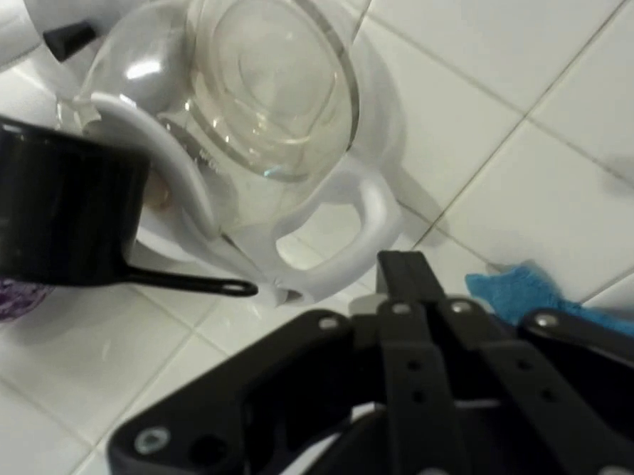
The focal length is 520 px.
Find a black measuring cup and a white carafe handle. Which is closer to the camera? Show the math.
Black measuring cup: at (51, 208), depth ≈ 20.9 cm
White carafe handle: at (374, 223), depth ≈ 32.4 cm
Depths: 20.9 < 32.4
Closer to the camera: black measuring cup
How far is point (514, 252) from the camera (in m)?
0.356
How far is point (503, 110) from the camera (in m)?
0.297
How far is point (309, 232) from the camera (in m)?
0.456
